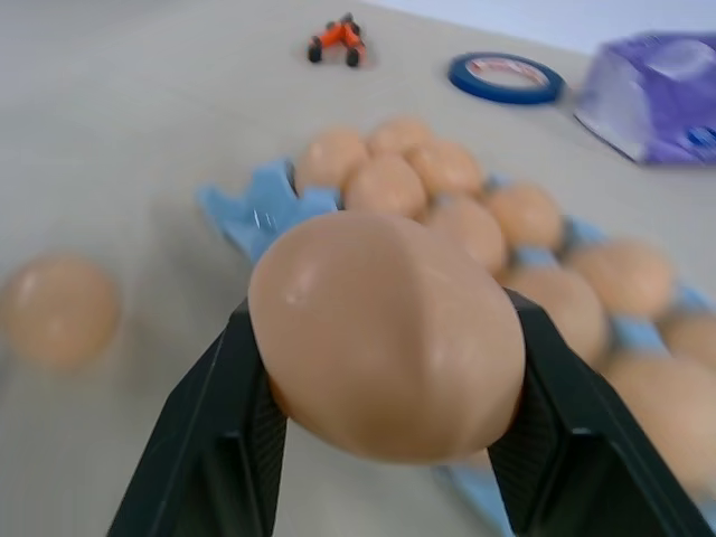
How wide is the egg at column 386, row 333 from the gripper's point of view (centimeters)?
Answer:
about 4.3 centimeters
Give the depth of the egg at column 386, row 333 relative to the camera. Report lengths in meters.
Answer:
about 0.064 meters
